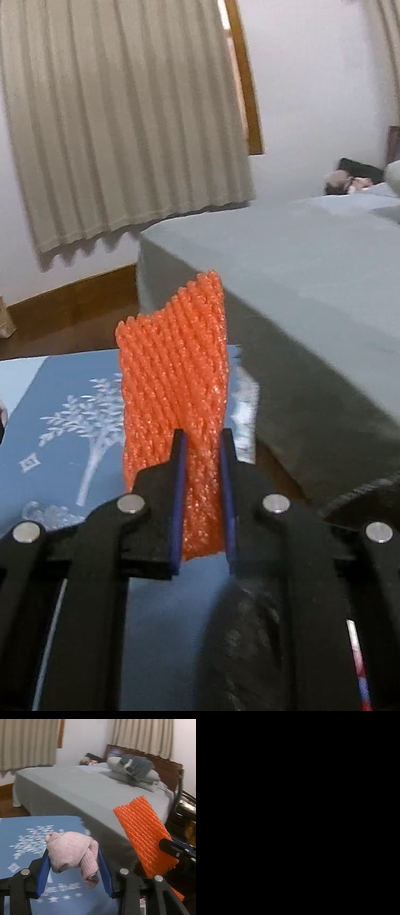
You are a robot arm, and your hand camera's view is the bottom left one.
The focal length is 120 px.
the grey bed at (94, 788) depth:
1045 millimetres
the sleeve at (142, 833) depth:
176 millimetres
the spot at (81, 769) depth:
1756 millimetres
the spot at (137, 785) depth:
1464 millimetres
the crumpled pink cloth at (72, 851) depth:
98 millimetres
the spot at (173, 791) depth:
1936 millimetres
